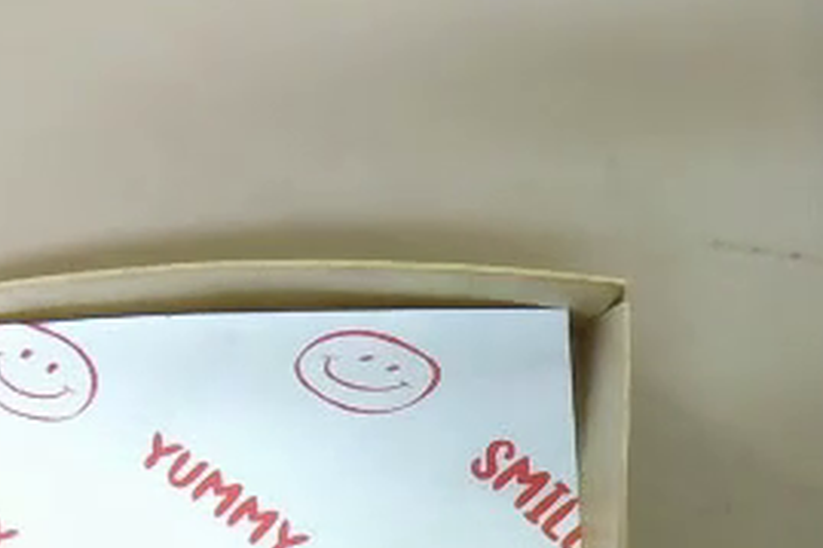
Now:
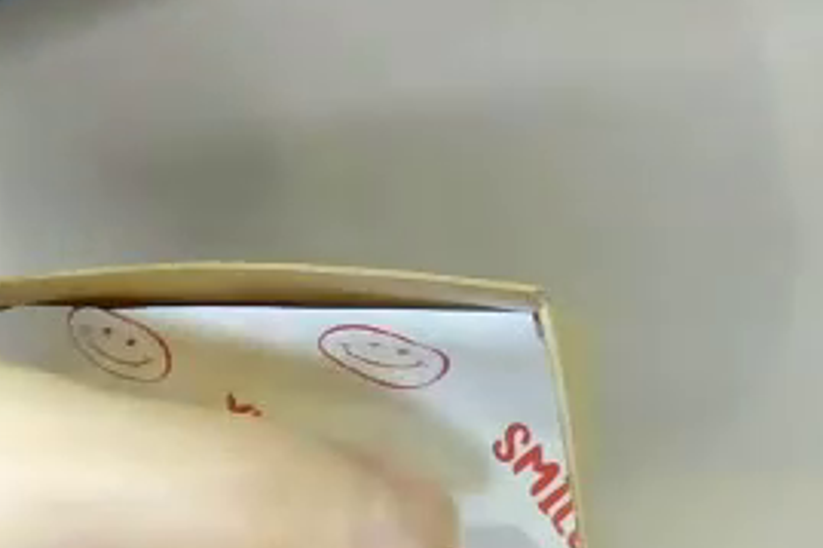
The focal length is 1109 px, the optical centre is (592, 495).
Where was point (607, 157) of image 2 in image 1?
out of view
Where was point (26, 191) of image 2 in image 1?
out of view
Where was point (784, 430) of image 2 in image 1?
out of view
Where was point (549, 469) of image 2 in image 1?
moved
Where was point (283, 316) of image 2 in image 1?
moved
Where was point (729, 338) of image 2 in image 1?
out of view
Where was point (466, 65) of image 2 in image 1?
out of view
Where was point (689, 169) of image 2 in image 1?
out of view
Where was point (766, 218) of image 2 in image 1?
out of view
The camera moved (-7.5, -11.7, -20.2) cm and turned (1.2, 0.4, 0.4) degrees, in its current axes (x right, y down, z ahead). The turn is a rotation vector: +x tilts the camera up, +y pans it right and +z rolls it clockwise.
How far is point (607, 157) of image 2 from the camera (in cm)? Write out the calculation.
Match in image 1: out of view, so can't triangulate
Depth by eye ≈ 29.4 cm
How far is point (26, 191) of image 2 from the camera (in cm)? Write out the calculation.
Match in image 1: out of view, so can't triangulate
Depth by eye ≈ 29.6 cm
